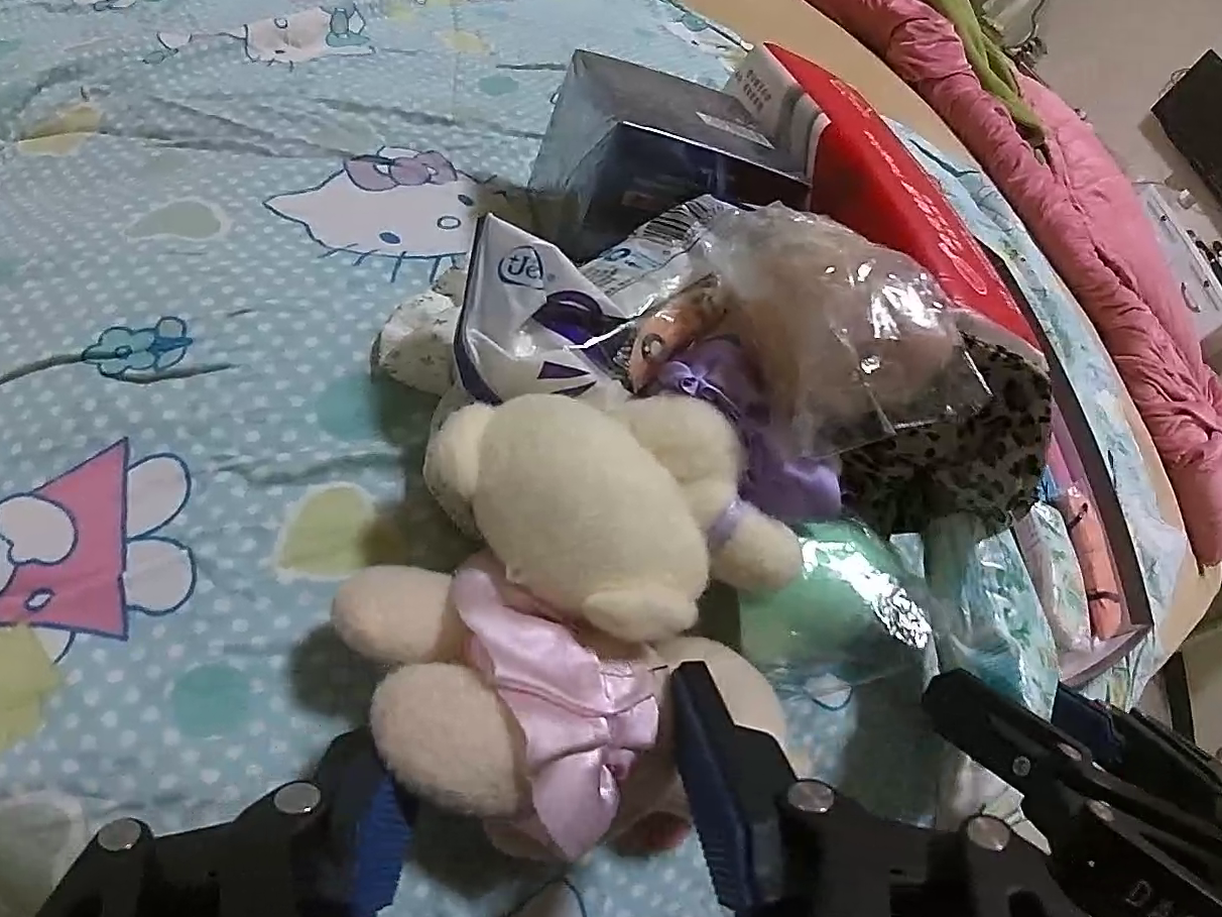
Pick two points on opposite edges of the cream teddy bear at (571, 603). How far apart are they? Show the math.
Physical size ≈ 8.8 cm
Endpoints: (492, 406), (655, 813)
Size in the image = sqrt((655 - 492)^2 + (813 - 406)^2) = 438 px
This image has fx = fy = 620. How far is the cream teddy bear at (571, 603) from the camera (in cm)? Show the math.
Distance = focal length * physical size / size in the image = 620 * 8.8 / 438 = 12.5 cm
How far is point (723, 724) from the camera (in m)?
0.10
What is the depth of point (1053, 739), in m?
0.11
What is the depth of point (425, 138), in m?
0.21
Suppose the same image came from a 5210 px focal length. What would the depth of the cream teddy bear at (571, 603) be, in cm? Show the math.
Distance = focal length * physical size / size in the image = 5210 * 8.8 / 438 = 104.7 cm
